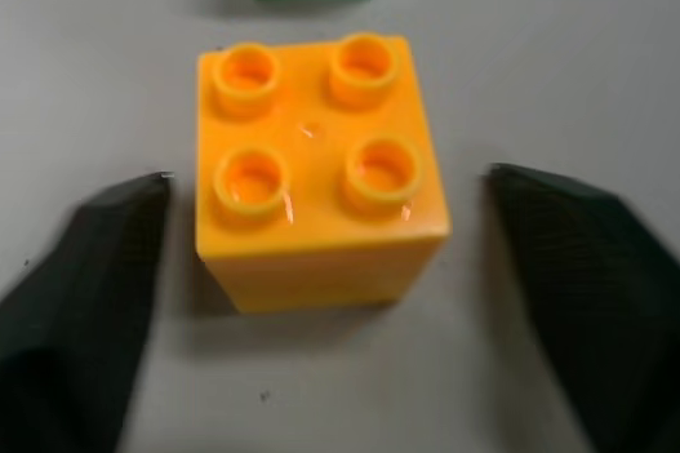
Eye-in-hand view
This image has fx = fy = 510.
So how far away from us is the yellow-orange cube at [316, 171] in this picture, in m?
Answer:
About 0.075 meters.
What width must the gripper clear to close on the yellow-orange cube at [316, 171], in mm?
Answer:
Maybe 36 millimeters.
